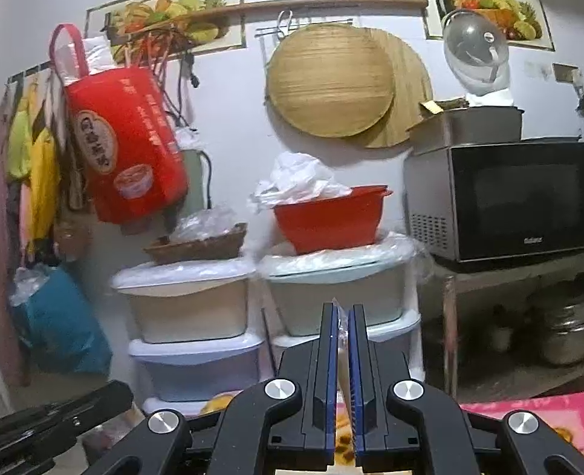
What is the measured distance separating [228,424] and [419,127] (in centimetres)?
98.1

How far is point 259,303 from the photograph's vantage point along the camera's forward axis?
854 millimetres

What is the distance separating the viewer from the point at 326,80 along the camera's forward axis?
3.362 ft

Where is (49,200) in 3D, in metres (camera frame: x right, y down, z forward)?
(-0.782, -0.107, 0.999)

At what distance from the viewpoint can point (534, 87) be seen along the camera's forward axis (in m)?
1.070

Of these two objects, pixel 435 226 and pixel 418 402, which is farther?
pixel 435 226

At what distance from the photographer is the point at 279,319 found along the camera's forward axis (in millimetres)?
832

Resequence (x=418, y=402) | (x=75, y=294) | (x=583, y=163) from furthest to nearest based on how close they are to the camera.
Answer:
(x=75, y=294)
(x=583, y=163)
(x=418, y=402)

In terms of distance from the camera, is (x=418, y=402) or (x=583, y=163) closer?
(x=418, y=402)

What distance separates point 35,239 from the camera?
952 mm

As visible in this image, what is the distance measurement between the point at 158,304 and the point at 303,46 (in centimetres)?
82.7

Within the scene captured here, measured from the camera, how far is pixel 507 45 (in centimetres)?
97.0

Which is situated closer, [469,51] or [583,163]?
[583,163]

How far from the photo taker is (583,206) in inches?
26.26

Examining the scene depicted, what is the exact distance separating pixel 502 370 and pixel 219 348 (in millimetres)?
778

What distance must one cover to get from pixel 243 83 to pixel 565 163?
0.918 m

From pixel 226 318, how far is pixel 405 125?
29.64 inches

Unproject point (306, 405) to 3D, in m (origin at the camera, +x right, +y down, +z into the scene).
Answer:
(0.003, 0.039, 0.080)

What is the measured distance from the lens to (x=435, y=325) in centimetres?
111.0

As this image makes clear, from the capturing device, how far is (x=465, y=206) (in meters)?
0.739

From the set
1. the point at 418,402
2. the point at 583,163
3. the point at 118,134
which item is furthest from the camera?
the point at 118,134

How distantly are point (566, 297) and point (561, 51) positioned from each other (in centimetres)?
99.5

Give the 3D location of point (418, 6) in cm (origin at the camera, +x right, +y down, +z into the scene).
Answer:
(40.6, -78.8, 103.3)
